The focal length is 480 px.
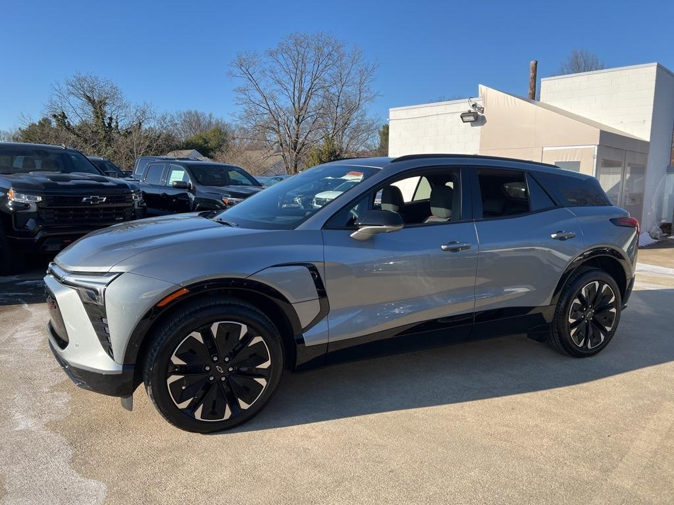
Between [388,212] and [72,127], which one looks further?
[72,127]

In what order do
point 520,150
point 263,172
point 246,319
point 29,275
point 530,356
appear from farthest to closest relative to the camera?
point 263,172 → point 520,150 → point 29,275 → point 530,356 → point 246,319

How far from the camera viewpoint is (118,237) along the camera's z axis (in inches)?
123

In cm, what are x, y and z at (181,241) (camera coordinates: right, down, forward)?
(-93, -6, 288)

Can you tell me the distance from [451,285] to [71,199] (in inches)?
218

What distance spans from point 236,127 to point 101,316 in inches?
1662

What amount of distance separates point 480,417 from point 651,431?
3.51 feet

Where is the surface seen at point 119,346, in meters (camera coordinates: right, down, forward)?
(-1.19, 0.52, 2.64)

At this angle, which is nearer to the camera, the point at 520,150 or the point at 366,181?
the point at 366,181

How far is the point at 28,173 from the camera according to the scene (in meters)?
6.96

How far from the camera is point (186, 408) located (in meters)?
2.80

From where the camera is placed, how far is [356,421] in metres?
3.11

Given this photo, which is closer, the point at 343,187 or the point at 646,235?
the point at 343,187

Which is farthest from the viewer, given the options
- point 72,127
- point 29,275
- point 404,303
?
point 72,127

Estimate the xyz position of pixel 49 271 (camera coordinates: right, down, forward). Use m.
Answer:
(-1.90, 0.13, 3.18)

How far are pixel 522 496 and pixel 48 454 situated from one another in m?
2.56

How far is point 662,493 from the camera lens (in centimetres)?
248

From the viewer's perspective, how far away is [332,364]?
322cm

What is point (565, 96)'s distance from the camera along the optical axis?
49.7 feet

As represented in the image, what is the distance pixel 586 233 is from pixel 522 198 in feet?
2.16

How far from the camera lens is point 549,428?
308 centimetres

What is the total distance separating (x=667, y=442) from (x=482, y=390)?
1.16 meters

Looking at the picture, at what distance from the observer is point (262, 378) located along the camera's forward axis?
9.66 feet
